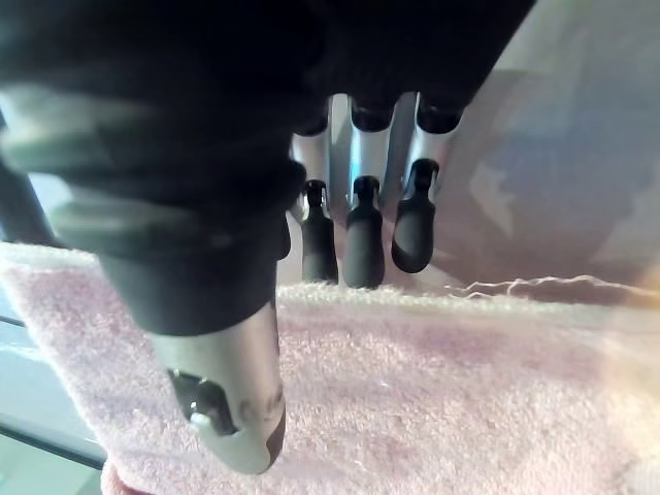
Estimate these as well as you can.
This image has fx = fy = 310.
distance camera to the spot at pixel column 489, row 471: 0.136 metres.
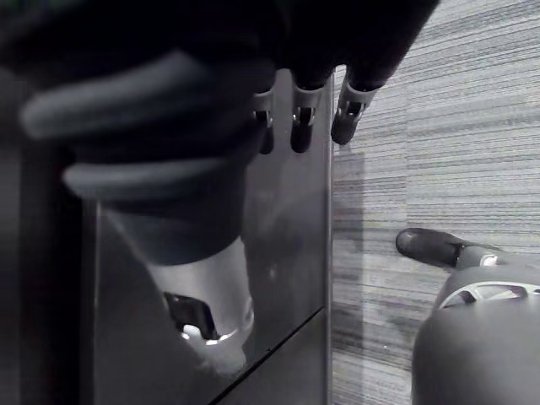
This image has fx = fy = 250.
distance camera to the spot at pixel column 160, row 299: 0.136 metres.
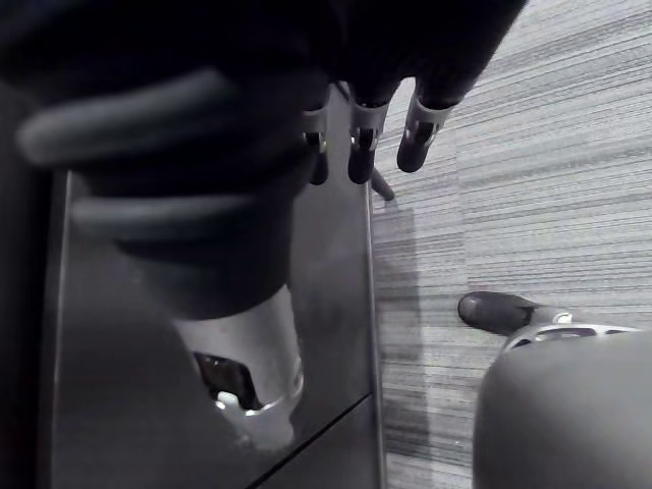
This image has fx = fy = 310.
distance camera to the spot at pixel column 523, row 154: 0.546 metres.
